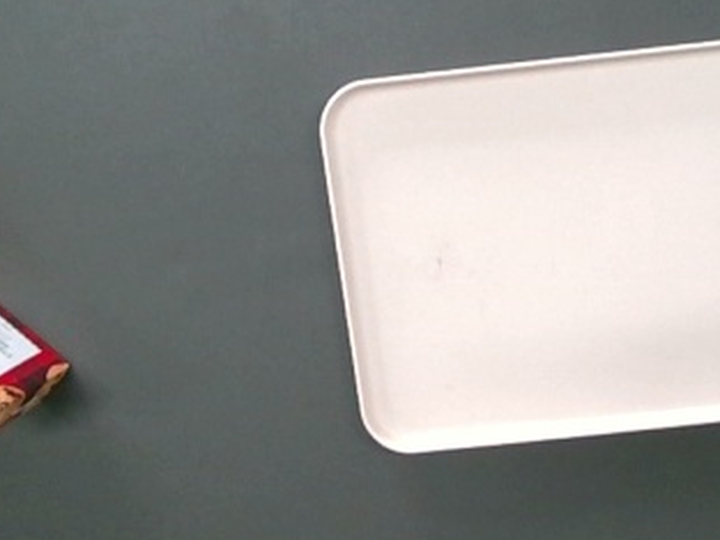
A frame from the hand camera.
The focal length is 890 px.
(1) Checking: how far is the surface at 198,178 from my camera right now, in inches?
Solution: 23.7in
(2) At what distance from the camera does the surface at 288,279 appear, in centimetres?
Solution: 60.5cm
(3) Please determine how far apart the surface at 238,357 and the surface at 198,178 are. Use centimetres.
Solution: 12.2cm
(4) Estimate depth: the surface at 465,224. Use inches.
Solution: 22.9in
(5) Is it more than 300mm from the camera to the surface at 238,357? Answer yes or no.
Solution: yes
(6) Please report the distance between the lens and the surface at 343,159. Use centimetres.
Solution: 58.5cm
